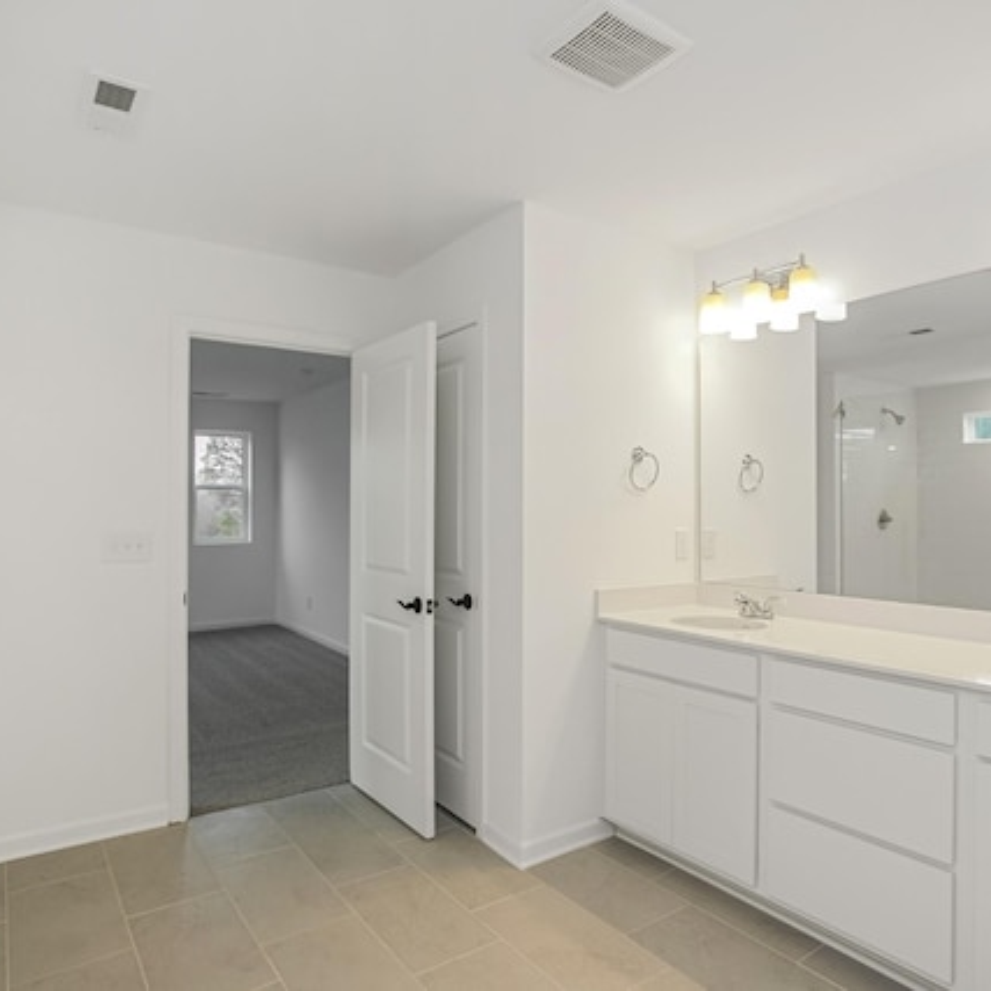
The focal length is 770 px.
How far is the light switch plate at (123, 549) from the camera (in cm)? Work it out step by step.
Opposite edges: (101, 547), (152, 547)
Real size ≈ 20.1 cm
Apparent size = 152 - 101 = 51 px
Distance from the camera = focal length · real size / apparent size = 770 · 20.1 / 51 = 303.5 cm
